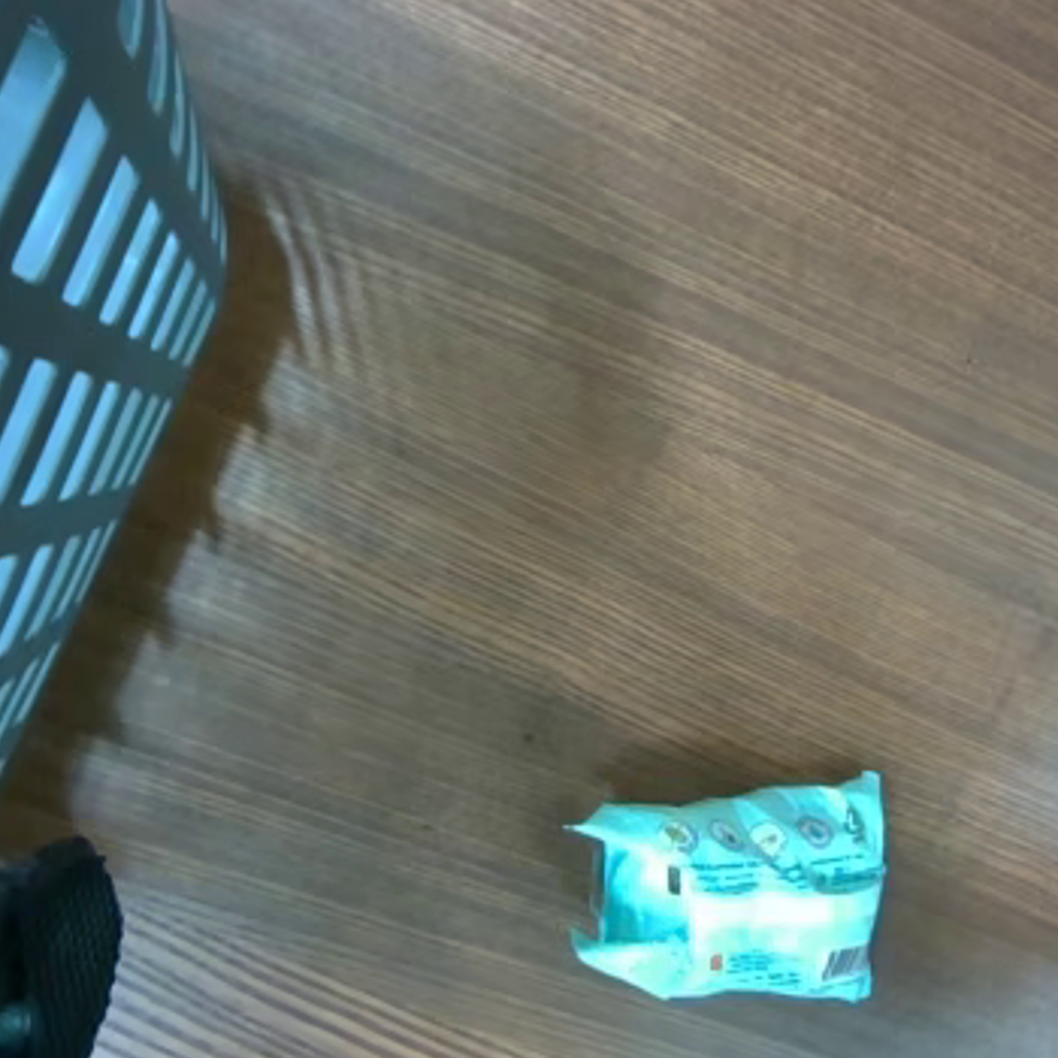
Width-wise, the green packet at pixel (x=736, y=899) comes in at 6 cm.
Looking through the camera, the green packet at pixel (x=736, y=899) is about 31 cm away.
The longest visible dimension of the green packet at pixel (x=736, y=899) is 10 cm.
